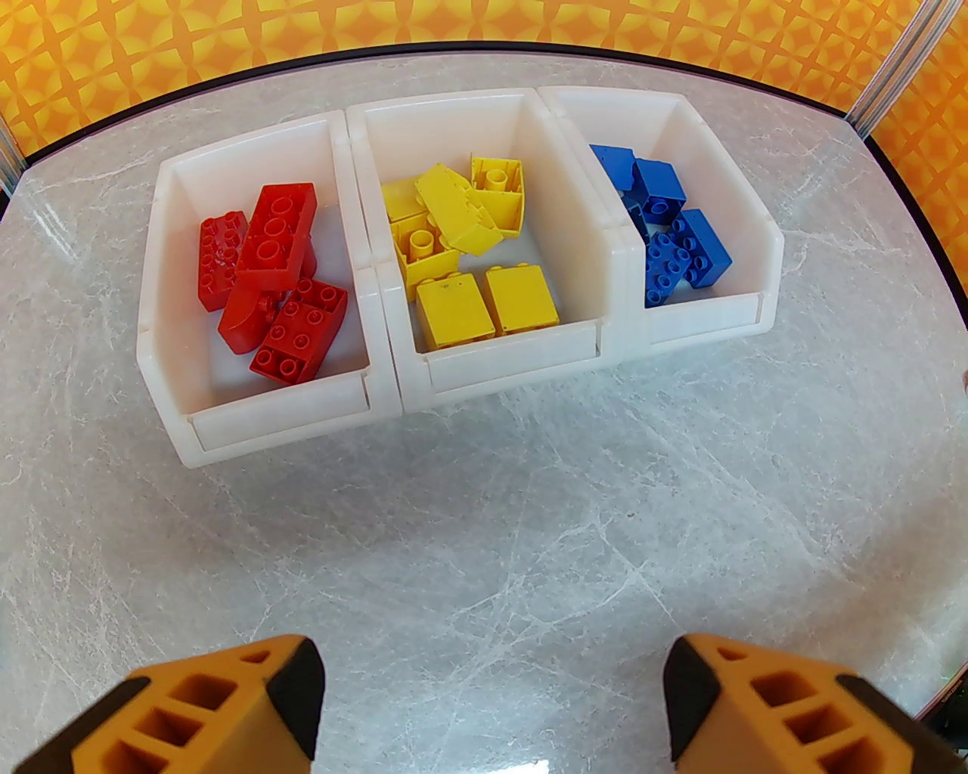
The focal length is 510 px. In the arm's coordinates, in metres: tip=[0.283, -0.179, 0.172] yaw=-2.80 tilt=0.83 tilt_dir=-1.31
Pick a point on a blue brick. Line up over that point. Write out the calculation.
Blue brick: at (693, 232)
Spot straight below the gripper: (428, 608)
Gap right in the image ≈ 0.170 m
Gap up in the image ≈ 0.223 m
Image right, in the arm's axes = (cos(yaw), sin(yaw)) = (cos(-2.80), sin(-2.80)) = (-0.942, -0.335)
Image up, in the arm's axes = (-sin(yaw), cos(yaw)) = (0.335, -0.942)
Move = gap right · image right + gap up · image up = 0.170 · (-0.942, -0.335) + 0.223 · (0.335, -0.942) = (-0.085, -0.267) m
Target = tip + move = (0.283, -0.179) + (-0.085, -0.267) = (0.198, -0.446) m
Distance to move = √((-0.085)² + (-0.267)²) = 0.280 m
Already lined up (within 0.02 m)? 0.280 ≥ 0.02, so no
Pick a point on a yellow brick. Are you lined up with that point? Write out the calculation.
Yellow brick: at (519, 302)
Spot straight below the gripper: (428, 608)
Gap right in the image ≈ 0.046 m
Gap up in the image ≈ 0.156 m
Image right, in the arm's axes = (cos(yaw), sin(yaw)) = (cos(-2.80), sin(-2.80)) = (-0.942, -0.335)
Image up, in the arm's axes = (-sin(yaw), cos(yaw)) = (0.335, -0.942)
Move = gap right · image right + gap up · image up = 0.046 · (-0.942, -0.335) + 0.156 · (0.335, -0.942) = (0.009, -0.162) m
Target = tip + move = (0.283, -0.179) + (0.009, -0.162) = (0.292, -0.341) m
Distance to move = √(0.009² + (-0.162)²) = 0.162 m
Lined up (within 0.02 m)? 0.162 ≥ 0.02, so no
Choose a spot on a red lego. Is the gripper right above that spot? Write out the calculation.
Red lego: at (220, 240)
Spot straight below the gripper: (428, 608)
Gap right in the image ≈ -0.142 m
Gap up in the image ≈ 0.213 m
Image right, in the arm's axes = (cos(yaw), sin(yaw)) = (cos(-2.80), sin(-2.80)) = (-0.942, -0.335)
Image up, in the arm's axes = (-sin(yaw), cos(yaw)) = (0.335, -0.942)
Move = gap right · image right + gap up · image up = -0.142 · (-0.942, -0.335) + 0.213 · (0.335, -0.942) = (0.205, -0.153) m
Target = tip + move = (0.283, -0.179) + (0.205, -0.153) = (0.488, -0.332) m
Distance to move = √(0.205² + (-0.153)²) = 0.256 m
Lined up (within 0.02 m)? 0.256 ≥ 0.02, so no
